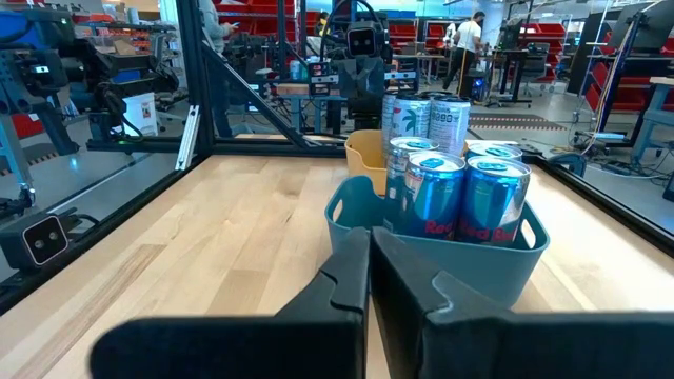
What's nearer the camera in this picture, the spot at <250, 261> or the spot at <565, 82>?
The spot at <250, 261>

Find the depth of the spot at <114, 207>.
54.9 cm

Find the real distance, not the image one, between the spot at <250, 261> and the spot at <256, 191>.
21.0 cm

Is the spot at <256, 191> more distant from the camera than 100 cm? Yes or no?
No

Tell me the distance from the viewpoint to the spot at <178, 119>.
86.8 cm

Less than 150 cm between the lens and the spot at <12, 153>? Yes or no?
No

